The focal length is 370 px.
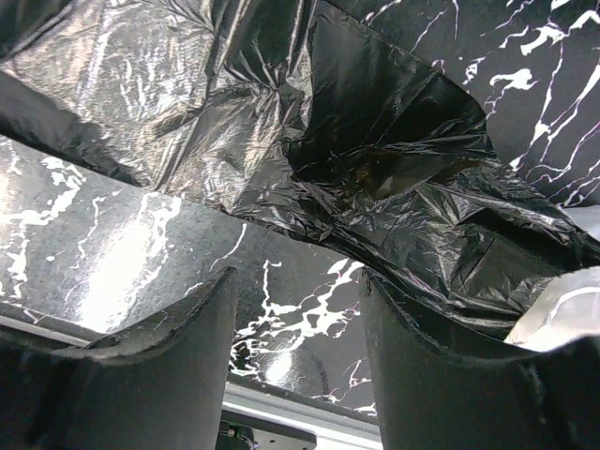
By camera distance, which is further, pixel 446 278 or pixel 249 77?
pixel 446 278

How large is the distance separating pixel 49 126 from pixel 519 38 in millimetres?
227

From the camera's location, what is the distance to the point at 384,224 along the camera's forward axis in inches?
8.66

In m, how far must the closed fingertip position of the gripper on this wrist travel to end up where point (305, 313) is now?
0.129

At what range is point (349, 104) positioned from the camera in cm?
18.1

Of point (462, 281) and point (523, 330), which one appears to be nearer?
point (523, 330)

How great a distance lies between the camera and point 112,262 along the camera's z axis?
0.745 ft

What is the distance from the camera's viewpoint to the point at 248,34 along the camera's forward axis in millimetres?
159

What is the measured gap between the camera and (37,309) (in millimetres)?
246

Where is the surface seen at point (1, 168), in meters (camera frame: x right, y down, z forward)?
(-0.154, -0.031, 0.185)

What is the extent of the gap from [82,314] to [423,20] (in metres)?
0.272

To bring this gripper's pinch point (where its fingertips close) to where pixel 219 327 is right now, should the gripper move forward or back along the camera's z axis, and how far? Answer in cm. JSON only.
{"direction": "back", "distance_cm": 3.6}

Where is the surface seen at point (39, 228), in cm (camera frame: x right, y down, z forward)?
(-15.1, 0.0, 20.8)

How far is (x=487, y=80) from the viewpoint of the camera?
180mm

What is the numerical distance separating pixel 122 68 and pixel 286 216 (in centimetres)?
11.0

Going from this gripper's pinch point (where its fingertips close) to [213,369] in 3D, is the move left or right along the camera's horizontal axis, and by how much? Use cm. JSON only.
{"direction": "left", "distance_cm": 2.4}

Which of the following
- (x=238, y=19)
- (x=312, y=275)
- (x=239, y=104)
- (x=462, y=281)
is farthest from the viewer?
(x=312, y=275)

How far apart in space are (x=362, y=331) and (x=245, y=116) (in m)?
0.189

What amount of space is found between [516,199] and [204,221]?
0.159m

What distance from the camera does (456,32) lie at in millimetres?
165

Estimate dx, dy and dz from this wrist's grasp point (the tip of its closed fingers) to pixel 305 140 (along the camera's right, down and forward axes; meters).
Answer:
(0.003, -0.065, 0.041)

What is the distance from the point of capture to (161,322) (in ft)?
0.291

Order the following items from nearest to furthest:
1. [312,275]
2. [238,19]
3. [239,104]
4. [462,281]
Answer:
[238,19] < [239,104] < [462,281] < [312,275]

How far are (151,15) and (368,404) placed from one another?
353 millimetres

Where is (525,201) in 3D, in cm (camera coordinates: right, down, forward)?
(9.0, -1.1, 14.8)

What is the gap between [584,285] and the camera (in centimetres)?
17.5

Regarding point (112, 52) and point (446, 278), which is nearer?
point (112, 52)
